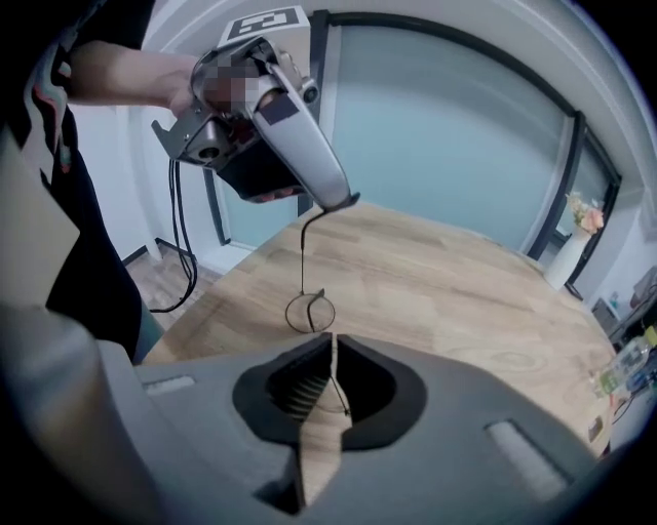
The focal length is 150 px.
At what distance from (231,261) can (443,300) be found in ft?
4.923

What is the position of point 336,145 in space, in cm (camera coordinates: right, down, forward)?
(3.1, -67.2, 79.2)

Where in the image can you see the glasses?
[308,312]

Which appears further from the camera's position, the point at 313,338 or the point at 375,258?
the point at 375,258

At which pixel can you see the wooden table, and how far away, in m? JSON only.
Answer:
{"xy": [463, 276], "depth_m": 0.258}

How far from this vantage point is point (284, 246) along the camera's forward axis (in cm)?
28.4

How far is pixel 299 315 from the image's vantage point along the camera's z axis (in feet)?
0.566

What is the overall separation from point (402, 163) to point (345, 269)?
2.742 ft

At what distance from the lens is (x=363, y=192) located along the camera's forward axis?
90.6 cm

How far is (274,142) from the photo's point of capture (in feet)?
0.237

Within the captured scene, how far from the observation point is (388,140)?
2.295 ft

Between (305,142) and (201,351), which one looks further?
(201,351)

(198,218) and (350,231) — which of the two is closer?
(350,231)

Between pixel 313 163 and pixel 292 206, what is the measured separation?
41.42 inches

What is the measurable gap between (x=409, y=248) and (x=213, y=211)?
1.605m

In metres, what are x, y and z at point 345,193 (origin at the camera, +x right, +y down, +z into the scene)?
(0.009, -0.043, 0.096)

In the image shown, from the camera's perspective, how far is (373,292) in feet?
0.687

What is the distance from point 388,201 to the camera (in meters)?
0.890

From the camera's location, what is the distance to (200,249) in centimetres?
126.2
